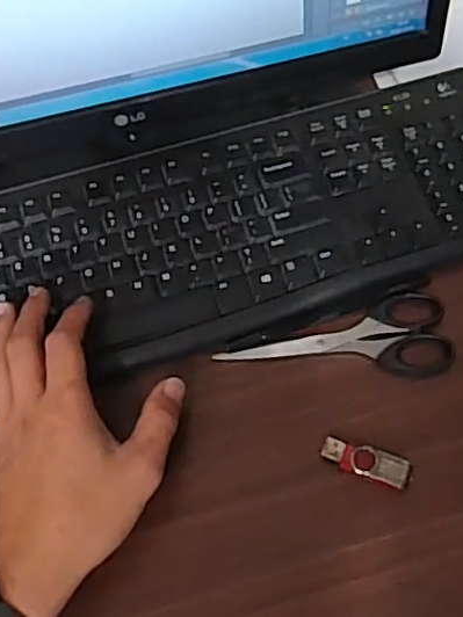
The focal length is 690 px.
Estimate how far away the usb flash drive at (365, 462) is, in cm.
41.5
